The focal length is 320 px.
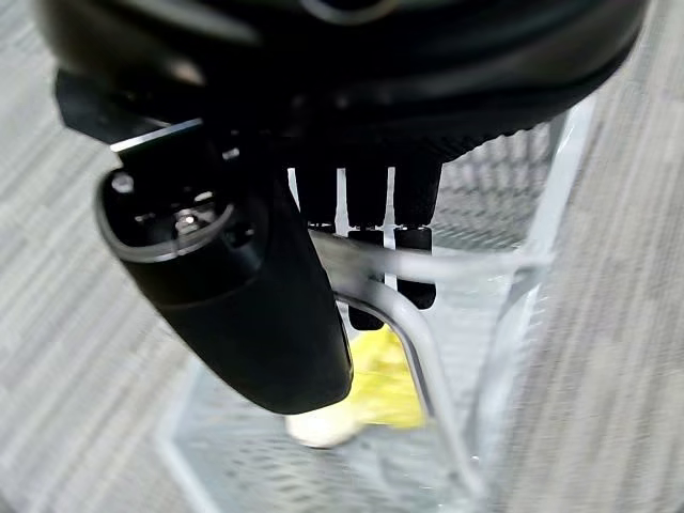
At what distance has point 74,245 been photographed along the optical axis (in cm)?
93.2

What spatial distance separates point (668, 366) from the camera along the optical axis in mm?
506

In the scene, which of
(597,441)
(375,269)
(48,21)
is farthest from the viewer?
(597,441)

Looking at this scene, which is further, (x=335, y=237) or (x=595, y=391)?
(x=595, y=391)

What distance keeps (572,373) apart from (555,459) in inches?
5.36

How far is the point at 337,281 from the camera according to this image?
0.349 ft

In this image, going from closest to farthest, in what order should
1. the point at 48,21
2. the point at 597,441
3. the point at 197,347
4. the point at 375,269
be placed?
the point at 48,21, the point at 197,347, the point at 375,269, the point at 597,441

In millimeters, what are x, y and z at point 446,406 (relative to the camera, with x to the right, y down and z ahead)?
(50, 66, 153)

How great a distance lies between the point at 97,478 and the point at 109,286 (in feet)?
1.437

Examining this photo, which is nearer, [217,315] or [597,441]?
[217,315]

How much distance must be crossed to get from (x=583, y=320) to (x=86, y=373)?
1.037m

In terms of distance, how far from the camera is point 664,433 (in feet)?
1.552

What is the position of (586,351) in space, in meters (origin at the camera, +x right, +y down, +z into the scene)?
(0.410, 0.140, 0.540)

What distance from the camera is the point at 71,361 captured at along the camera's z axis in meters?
0.765

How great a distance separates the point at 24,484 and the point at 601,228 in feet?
4.197

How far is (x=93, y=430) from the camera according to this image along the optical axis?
67.8 cm

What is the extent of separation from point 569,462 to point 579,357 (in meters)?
0.163

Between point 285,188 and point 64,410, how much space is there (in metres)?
0.948

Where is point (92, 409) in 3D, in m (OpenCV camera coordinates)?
(-0.543, 0.311, 0.700)

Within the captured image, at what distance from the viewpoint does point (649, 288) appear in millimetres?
555

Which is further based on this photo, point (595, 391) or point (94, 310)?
point (94, 310)

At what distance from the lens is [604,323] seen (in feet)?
1.805

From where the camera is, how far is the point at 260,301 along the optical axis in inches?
2.39
